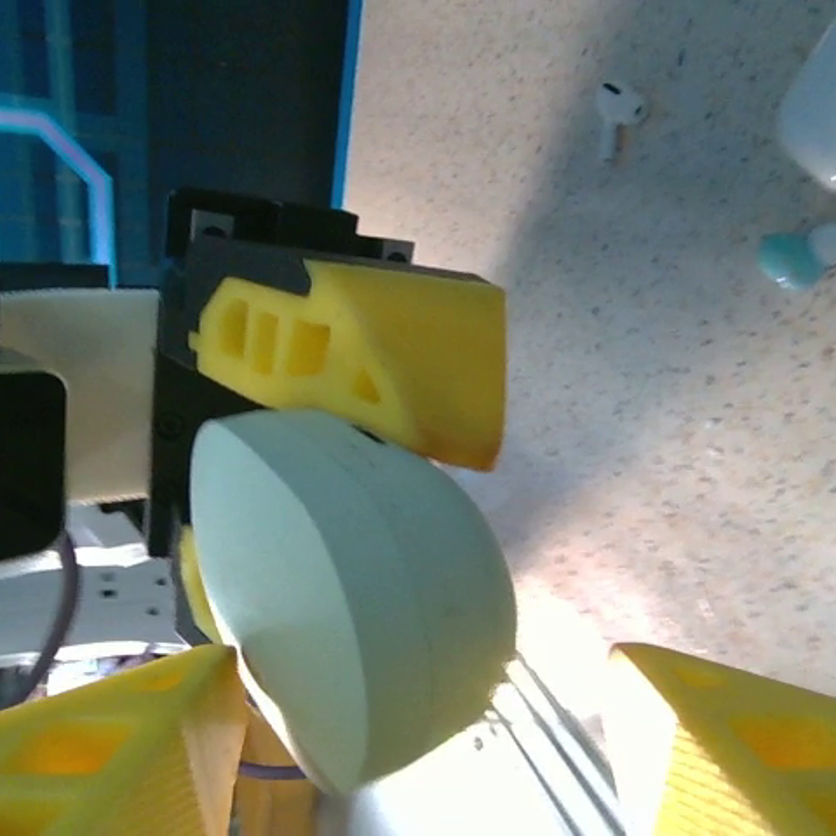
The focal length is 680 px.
Question: After a 90-degree clockwise rotation of the image, is the white earbud located at (619, 108) positioned below or above the small teal earbud located at (803, 256)?
Answer: above

Question: Going sideways from the left border of the picture to the white earbud located at (619, 108), would the path cross the small teal earbud located at (803, 256)'s horizontal position?
Answer: no

